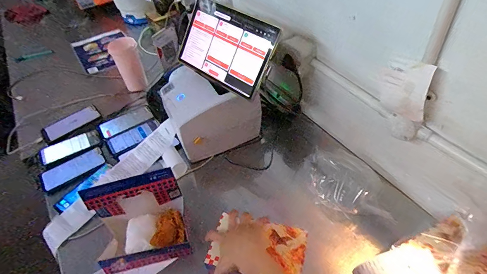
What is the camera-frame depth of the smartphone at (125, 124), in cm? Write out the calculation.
Opposite edges: (100, 133), (150, 111)
Physical size parallel to the image plane ≈ 16.2 cm
Size in the image = √((150 − 100)² + (133 − 111)²) = 55 px
Focal length ≈ 310 px
Distance = focal length × physical size ÷ size in the image = 310 × 16.2 ÷ 55 = 91.3 cm
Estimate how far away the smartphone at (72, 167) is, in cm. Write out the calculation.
Opposite edges: (41, 184), (102, 155)
Physical size parallel to the image plane ≈ 17.8 cm
Size in the image = √((102 − 41)² + (184 − 155)²) = 68 px
Distance = focal length × physical size ÷ size in the image = 310 × 17.8 ÷ 68 = 81.1 cm
